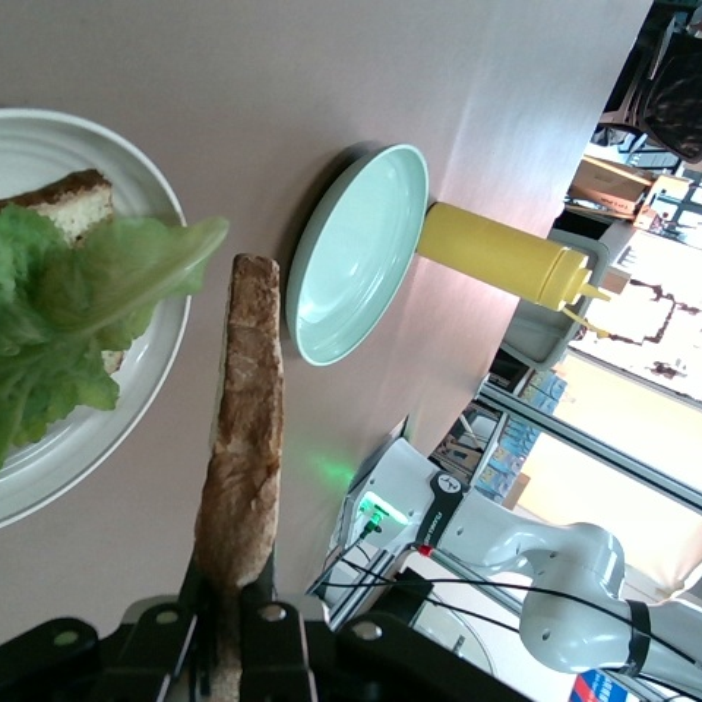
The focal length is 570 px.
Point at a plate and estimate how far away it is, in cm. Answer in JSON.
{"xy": [356, 249], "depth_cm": 51.2}
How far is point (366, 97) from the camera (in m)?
0.418
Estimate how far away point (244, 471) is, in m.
0.128
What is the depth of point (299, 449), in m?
0.642
